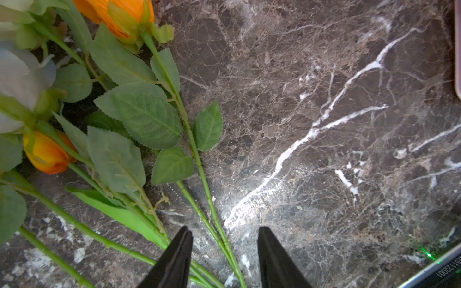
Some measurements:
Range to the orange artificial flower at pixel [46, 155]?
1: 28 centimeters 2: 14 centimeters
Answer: 2
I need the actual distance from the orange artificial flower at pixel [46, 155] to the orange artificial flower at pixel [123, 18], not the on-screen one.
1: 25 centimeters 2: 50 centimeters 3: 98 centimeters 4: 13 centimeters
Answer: 4
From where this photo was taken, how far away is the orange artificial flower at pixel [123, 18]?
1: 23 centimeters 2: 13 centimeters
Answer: 2
